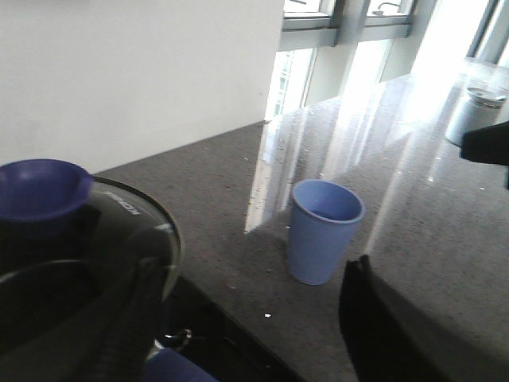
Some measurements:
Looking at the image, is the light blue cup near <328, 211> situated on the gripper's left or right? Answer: right
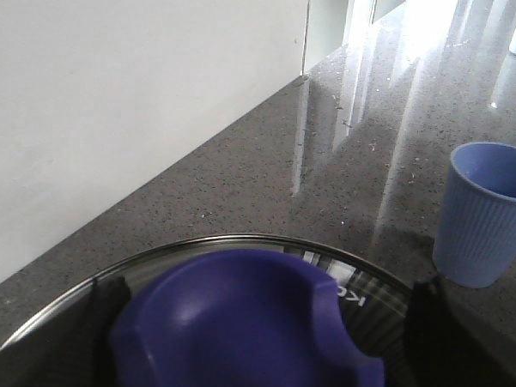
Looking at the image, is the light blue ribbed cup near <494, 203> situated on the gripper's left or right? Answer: right
